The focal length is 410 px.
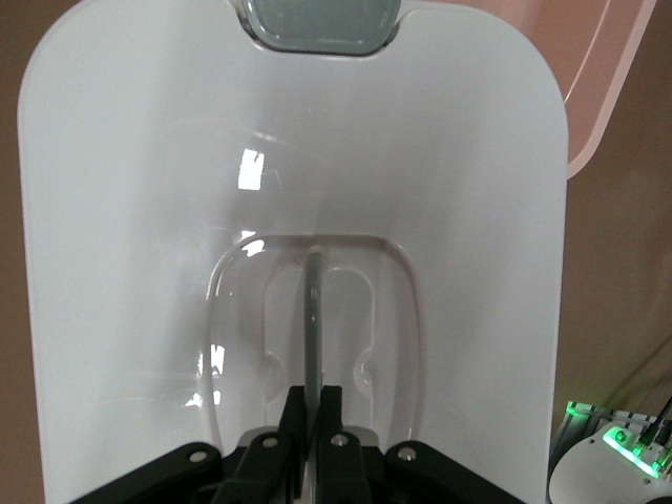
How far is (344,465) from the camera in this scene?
0.335 ft

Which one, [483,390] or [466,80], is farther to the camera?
[483,390]

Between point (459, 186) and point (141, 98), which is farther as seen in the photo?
point (459, 186)

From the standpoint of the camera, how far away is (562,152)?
192 millimetres

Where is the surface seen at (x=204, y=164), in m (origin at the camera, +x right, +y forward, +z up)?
(-0.061, 0.185, 0.042)

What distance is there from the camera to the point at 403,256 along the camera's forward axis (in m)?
0.205

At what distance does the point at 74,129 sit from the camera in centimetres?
16.3

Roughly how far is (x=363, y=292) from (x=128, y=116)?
0.132 metres

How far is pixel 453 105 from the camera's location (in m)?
0.187

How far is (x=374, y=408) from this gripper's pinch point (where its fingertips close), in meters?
0.057

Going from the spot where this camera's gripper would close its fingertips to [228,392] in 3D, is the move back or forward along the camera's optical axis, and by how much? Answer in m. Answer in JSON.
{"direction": "forward", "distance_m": 0.035}

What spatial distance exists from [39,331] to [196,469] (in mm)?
115

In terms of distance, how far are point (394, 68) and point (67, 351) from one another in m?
0.190

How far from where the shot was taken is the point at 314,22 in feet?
0.565

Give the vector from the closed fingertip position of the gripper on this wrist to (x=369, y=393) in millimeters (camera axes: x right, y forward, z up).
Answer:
(26, 45, -8)

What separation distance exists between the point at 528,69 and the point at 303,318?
151 mm

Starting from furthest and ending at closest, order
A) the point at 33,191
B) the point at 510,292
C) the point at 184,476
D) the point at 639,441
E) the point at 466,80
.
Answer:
1. the point at 639,441
2. the point at 510,292
3. the point at 466,80
4. the point at 33,191
5. the point at 184,476

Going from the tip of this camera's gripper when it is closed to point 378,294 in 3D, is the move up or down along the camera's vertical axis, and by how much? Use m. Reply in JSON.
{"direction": "up", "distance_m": 0.043}

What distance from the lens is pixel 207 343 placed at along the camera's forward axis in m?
0.198

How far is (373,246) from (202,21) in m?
0.122

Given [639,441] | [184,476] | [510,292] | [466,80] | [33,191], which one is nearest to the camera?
[184,476]

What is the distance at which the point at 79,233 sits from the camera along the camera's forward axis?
0.569 feet

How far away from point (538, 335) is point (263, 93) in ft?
0.590

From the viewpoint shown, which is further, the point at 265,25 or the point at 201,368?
the point at 201,368

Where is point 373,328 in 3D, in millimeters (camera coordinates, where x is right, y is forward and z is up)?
(17, 207, -36)

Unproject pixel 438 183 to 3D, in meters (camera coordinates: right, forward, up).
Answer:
(0.048, 0.199, 0.036)

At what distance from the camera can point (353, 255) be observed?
0.202 meters
